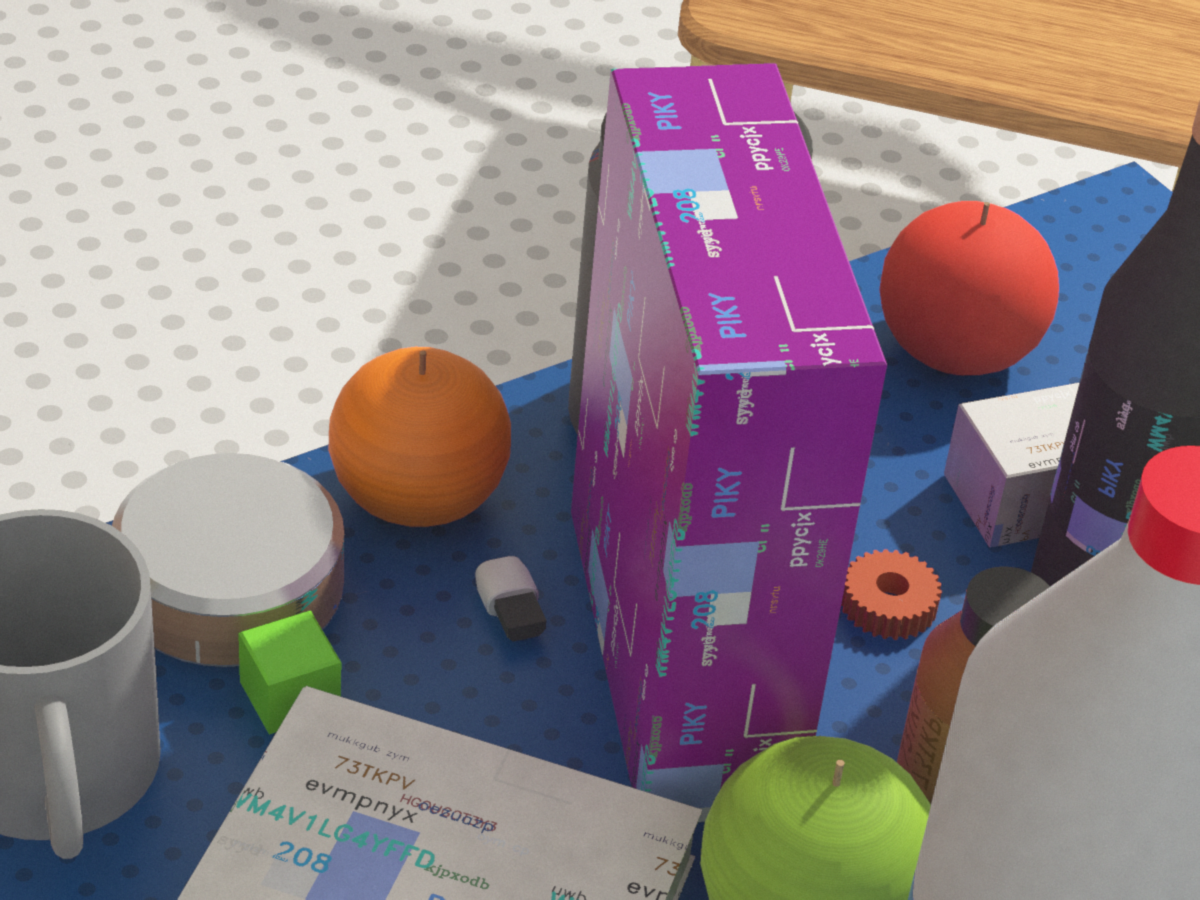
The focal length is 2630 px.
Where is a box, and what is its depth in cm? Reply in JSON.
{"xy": [717, 424], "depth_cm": 79.1}
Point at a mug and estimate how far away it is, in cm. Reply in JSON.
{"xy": [80, 699], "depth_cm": 85.4}
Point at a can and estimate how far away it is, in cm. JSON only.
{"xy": [233, 551], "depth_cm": 95.3}
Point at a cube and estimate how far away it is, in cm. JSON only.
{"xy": [286, 665], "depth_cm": 92.4}
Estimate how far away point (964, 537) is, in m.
1.04
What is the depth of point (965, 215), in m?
1.08
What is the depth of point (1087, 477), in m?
0.96
